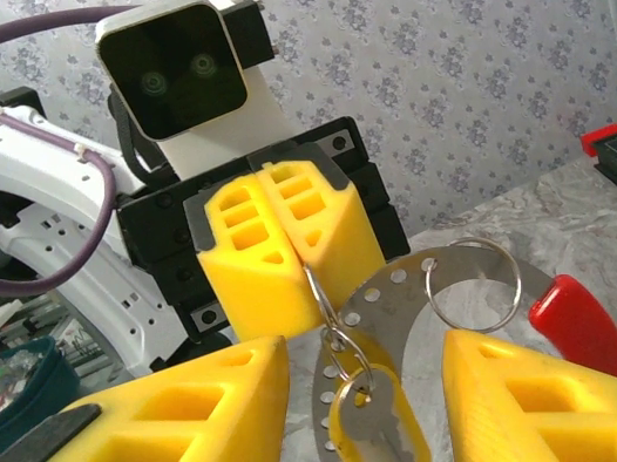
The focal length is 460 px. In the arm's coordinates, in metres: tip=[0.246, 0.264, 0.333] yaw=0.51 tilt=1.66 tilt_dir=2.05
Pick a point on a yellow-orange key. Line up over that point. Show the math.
Yellow-orange key: pixel (373, 427)
Spot straight below the gripper: (386, 395)
Offset right in the image ≈ -0.005 m
Offset up in the image ≈ -0.002 m
Image right, in the arm's axes = (cos(yaw), sin(yaw)) = (cos(0.51), sin(0.51)) = (0.873, 0.488)
Image up, in the arm's axes = (-sin(yaw), cos(yaw)) = (-0.488, 0.873)
Move = offset right × image right + offset up × image up = -0.005 × (0.873, 0.488) + (-0.002) × (-0.488, 0.873) = (-0.003, -0.004) m
New position = tip + move = (0.246, 0.264) + (-0.003, -0.004) = (0.243, 0.260) m
Length of the move = √((-0.003)² + (-0.004)²) = 0.005 m
Lined up to begin with (within 0.02 m)? 0.005 < 0.02, so yes
